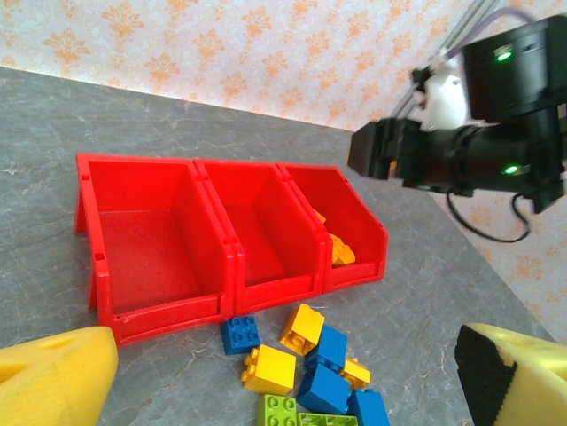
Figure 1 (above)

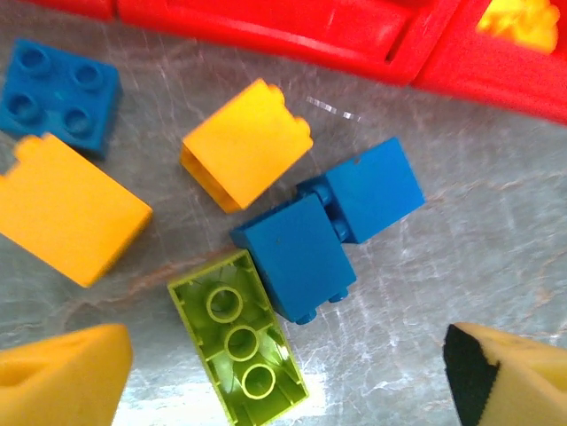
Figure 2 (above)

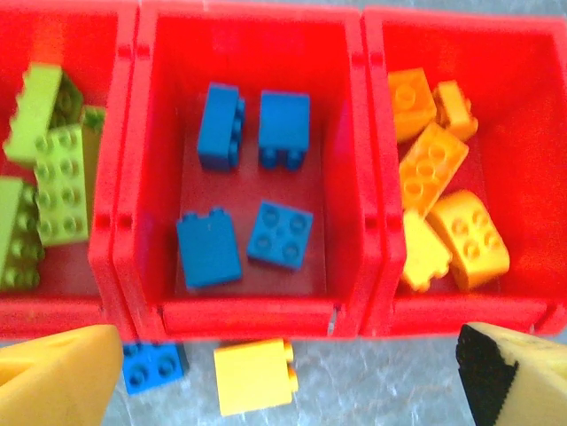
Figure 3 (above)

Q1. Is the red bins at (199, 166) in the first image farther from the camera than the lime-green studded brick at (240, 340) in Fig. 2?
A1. Yes

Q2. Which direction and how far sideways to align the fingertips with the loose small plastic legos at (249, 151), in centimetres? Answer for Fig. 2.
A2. Left by 1.3 cm

